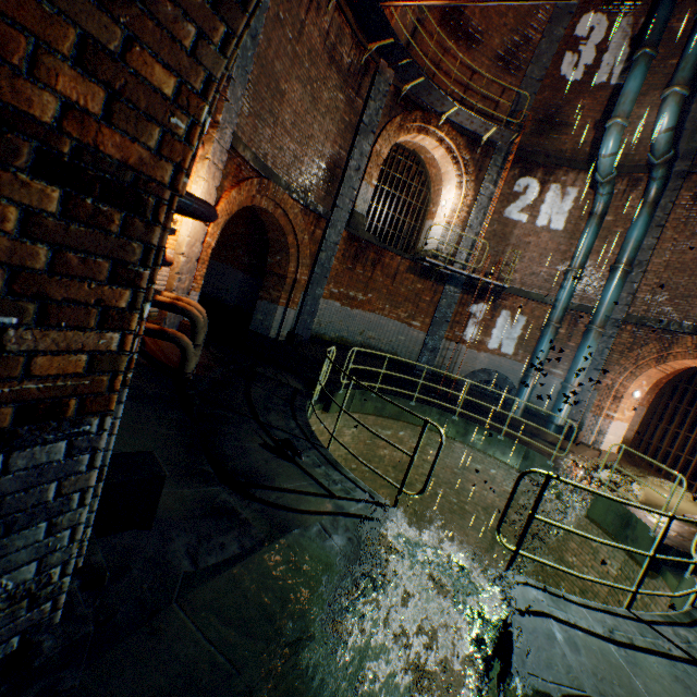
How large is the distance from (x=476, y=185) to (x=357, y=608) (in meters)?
14.5

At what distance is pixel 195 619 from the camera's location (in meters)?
2.32

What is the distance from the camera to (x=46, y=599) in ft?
5.20

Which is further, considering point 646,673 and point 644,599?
point 644,599

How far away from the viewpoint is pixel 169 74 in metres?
1.20

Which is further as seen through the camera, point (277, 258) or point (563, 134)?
point (563, 134)

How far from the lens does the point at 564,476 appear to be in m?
9.72

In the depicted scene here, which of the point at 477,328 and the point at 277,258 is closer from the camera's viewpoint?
the point at 277,258

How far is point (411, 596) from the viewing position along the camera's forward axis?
3602 mm

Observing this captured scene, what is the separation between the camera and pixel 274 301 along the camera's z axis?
37.8 feet

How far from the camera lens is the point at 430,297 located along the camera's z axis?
14164 mm

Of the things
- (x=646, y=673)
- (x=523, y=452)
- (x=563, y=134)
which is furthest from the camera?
(x=563, y=134)

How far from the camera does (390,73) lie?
11.3 meters

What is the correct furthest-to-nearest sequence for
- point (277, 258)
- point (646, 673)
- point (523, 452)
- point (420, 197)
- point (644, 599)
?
1. point (420, 197)
2. point (277, 258)
3. point (523, 452)
4. point (644, 599)
5. point (646, 673)

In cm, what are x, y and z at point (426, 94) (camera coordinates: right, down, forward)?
(266, -869, 1191)

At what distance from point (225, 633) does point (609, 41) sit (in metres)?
18.4

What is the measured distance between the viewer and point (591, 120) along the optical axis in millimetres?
12656

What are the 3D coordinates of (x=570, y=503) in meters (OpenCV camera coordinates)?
(5.89, 4.13, 9.27)

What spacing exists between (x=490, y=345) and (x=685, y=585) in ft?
30.6

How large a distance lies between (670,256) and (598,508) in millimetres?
8502

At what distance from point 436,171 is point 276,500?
51.7ft

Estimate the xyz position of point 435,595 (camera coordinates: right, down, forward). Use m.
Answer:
(0.96, 2.74, 3.87)

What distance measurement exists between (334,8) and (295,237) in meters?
5.98
